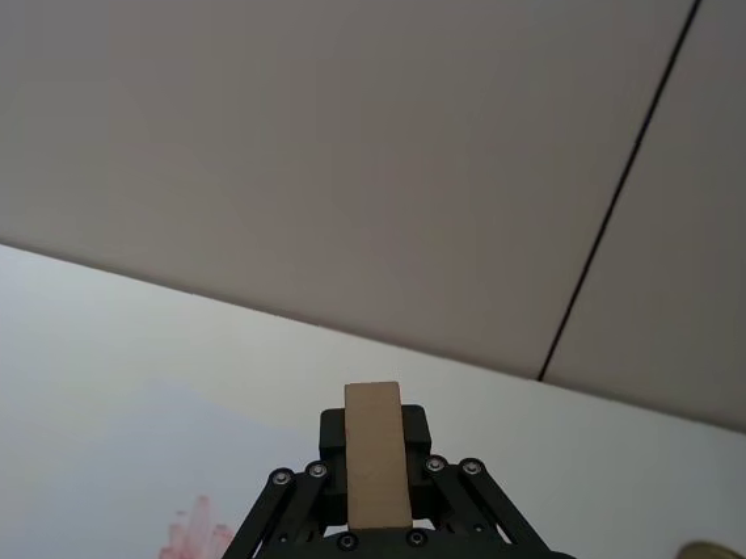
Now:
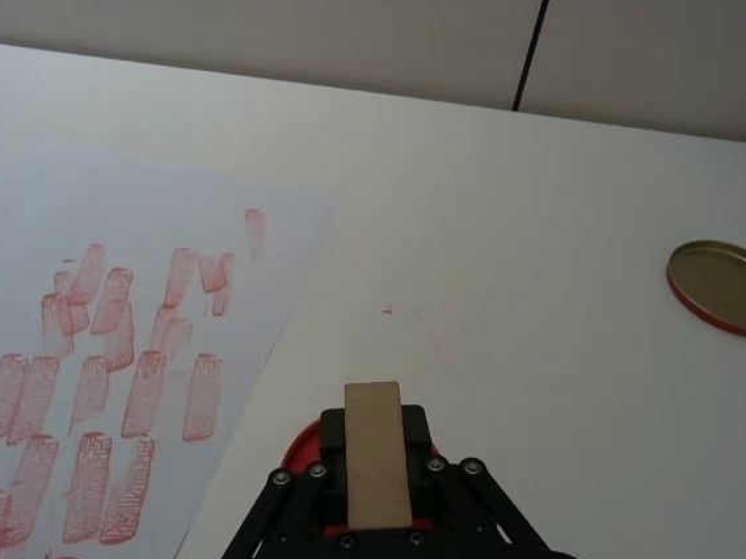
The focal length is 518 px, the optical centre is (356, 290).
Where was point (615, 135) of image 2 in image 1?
[628, 417]
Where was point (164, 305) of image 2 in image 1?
out of view
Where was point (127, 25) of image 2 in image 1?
[230, 276]
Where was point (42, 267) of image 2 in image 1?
[159, 518]
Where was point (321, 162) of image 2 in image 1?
hidden
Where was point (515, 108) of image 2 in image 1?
[540, 378]
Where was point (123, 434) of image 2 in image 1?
out of view
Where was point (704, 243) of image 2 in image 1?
[708, 543]
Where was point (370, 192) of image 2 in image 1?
hidden
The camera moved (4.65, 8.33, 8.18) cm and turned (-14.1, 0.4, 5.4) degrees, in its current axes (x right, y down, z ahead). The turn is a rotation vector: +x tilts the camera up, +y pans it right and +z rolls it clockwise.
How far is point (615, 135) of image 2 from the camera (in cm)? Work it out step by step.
Match in image 1: (628, 417)
Lens distortion: small
Corrected for the turn = (628, 417) rotated by (14.1, -0.4, -5.4) degrees = (622, 262)
Disparity in y = 262 - 135 = 127 px
Pixels from centre = 262 - 290 = -28 px
Depth = (focal length · move down - pixels from centre · move ahead) / disparity = (518 · 8.33 - (-28) · 8.18) / 127 = (4314.94 - (-229.04)) / 127 = 4543.98 / 127 = 35.8 cm
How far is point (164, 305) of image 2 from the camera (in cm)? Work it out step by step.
Match in image 1: out of view, so can't triangulate
Depth ≈ 25.4 cm
